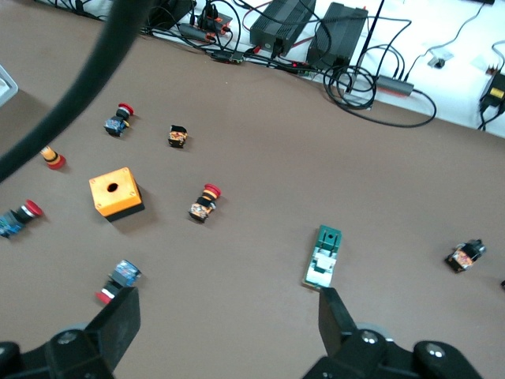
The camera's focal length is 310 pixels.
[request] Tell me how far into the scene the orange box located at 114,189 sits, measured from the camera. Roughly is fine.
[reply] 0.61 m
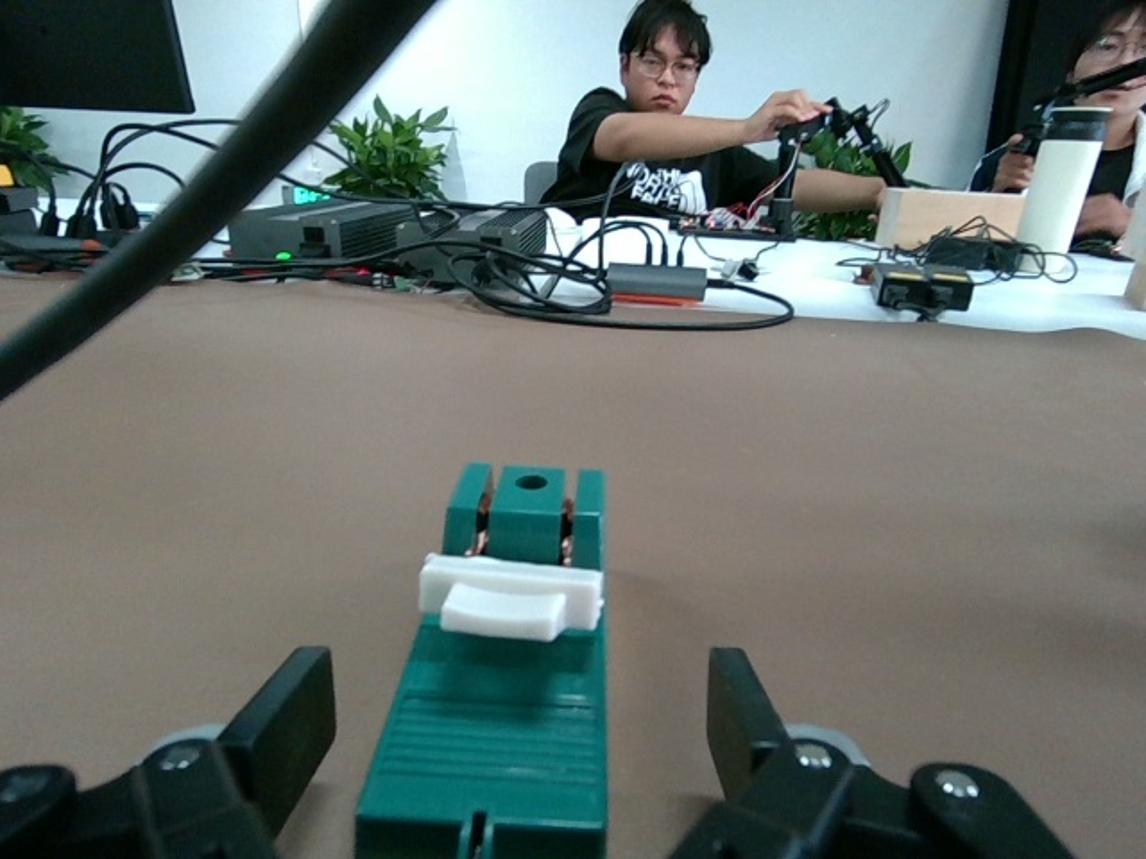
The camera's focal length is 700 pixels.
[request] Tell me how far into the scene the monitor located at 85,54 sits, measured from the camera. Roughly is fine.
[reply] 0.72 m
